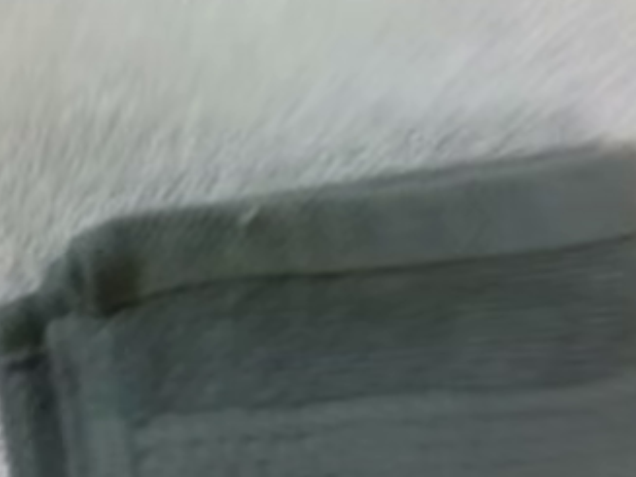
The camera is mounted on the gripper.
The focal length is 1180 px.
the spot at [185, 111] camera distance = 21.7 cm.
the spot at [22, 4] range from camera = 21.3 cm.
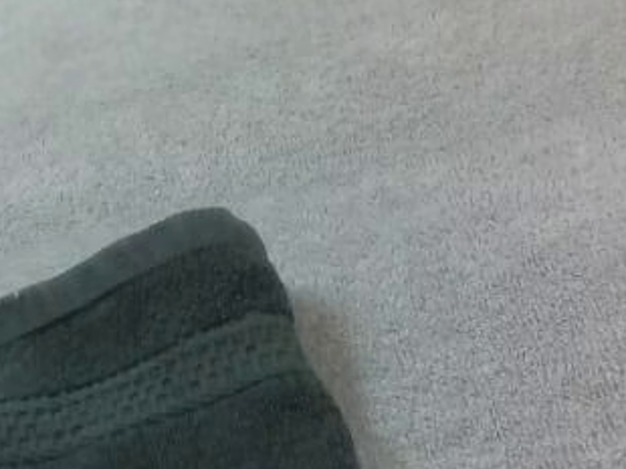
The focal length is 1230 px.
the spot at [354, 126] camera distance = 49.6 cm.
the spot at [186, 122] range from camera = 51.5 cm.
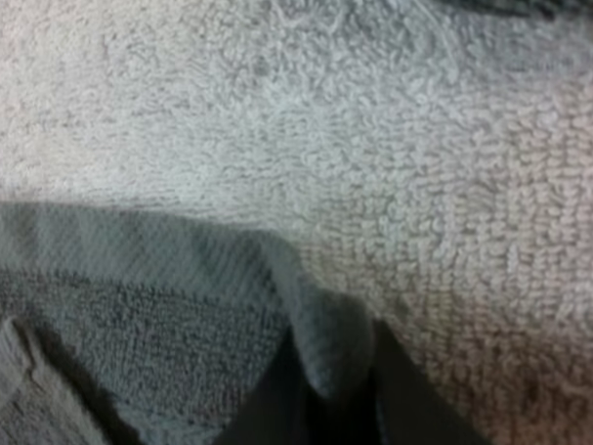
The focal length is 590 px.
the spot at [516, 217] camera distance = 10.2 cm.
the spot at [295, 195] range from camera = 12.4 cm.
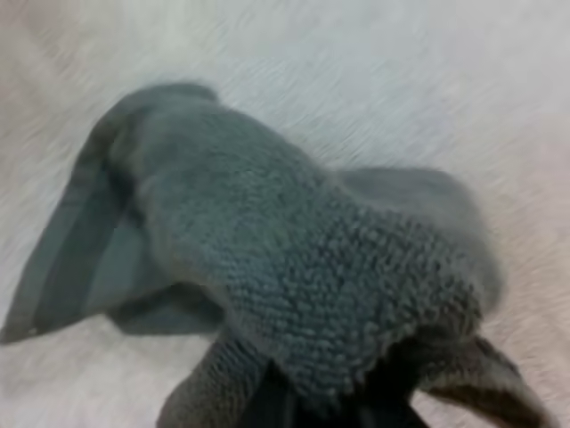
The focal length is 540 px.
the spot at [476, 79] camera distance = 41.4 cm.
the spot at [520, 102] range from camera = 41.2 cm.
